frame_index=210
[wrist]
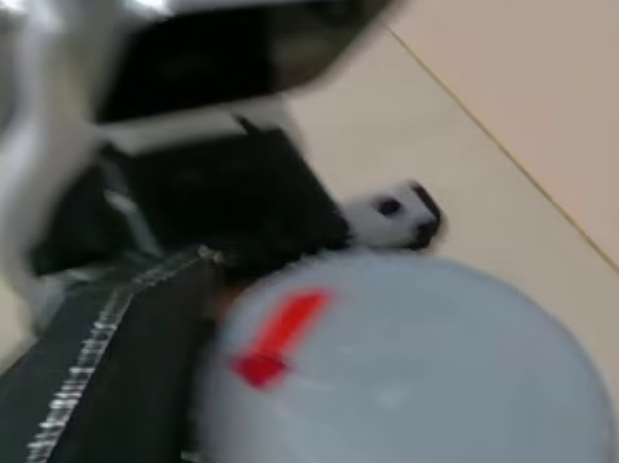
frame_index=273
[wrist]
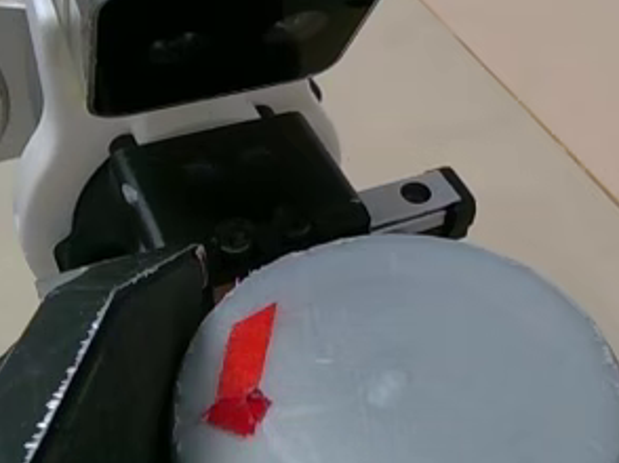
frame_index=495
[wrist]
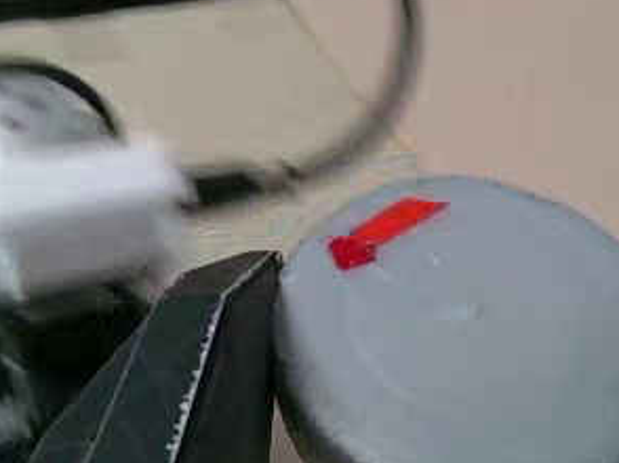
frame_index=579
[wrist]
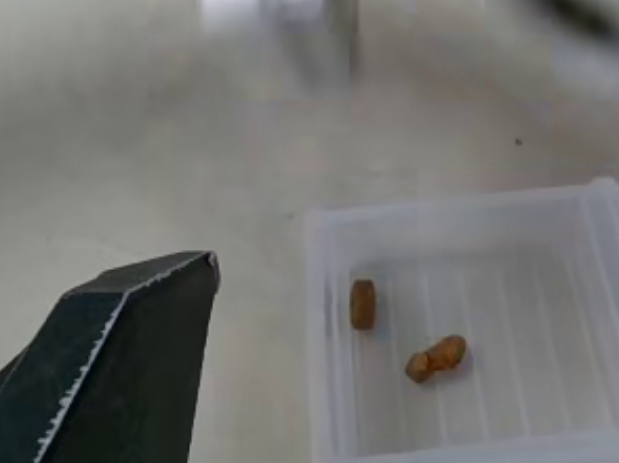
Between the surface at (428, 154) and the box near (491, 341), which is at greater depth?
surface at (428, 154)

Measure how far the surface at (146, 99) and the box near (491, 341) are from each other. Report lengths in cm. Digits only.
19

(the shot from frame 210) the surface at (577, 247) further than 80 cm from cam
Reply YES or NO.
NO.

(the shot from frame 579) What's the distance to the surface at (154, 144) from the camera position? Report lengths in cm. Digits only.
36

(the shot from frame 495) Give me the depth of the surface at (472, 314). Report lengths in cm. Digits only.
9

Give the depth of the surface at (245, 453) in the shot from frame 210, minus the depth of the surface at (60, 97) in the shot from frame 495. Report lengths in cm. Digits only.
-17

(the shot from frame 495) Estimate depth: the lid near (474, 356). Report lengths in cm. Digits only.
9

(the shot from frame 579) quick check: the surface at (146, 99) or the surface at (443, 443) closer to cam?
surface at (443, 443)

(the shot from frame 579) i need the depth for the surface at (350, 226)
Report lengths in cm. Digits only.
32

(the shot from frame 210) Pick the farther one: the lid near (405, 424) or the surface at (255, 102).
surface at (255, 102)

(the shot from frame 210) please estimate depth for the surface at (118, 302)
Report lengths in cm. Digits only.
8

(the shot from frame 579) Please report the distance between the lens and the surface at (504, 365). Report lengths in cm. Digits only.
28

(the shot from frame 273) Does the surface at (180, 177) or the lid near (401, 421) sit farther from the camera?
surface at (180, 177)

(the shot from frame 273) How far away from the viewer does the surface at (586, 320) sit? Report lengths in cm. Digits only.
9

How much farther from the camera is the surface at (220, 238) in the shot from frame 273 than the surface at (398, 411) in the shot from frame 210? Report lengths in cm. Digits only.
5

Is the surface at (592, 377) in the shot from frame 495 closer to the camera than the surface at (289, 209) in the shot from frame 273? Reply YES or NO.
YES.

